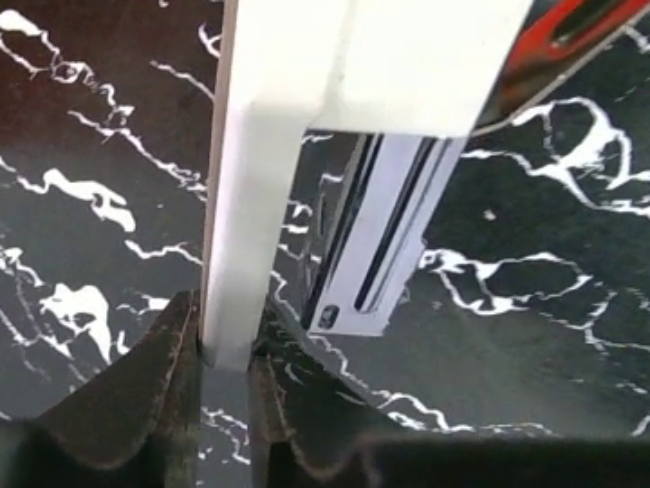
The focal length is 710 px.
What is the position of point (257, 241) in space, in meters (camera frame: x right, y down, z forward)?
(-0.010, 0.000, 0.102)

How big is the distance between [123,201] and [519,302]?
159 millimetres

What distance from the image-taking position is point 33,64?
29.2 centimetres

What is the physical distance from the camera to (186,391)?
105mm

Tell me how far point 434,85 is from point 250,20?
0.077 feet

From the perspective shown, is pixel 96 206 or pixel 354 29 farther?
pixel 96 206

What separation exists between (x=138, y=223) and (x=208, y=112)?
58 mm

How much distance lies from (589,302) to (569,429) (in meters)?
0.043

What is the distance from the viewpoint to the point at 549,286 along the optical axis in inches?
9.13

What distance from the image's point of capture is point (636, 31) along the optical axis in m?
0.209

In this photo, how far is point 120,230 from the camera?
0.958ft

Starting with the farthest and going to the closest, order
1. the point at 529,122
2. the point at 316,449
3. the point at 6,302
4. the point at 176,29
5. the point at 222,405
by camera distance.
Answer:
the point at 6,302 → the point at 222,405 → the point at 176,29 → the point at 529,122 → the point at 316,449

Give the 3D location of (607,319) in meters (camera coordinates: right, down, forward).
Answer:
(0.085, 0.023, 0.228)

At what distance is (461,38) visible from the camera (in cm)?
8.1

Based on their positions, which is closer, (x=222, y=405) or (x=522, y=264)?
(x=522, y=264)

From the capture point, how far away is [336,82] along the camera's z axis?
0.084 meters

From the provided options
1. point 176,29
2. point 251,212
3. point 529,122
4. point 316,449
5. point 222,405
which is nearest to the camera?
point 316,449

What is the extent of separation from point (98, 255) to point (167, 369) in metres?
0.215

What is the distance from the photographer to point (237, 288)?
109mm

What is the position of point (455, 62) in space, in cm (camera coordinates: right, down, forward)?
(1.5, -2.1, 8.3)

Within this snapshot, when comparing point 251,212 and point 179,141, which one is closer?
point 251,212

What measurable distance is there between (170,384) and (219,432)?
0.686 ft

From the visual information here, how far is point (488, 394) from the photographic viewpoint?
0.247m
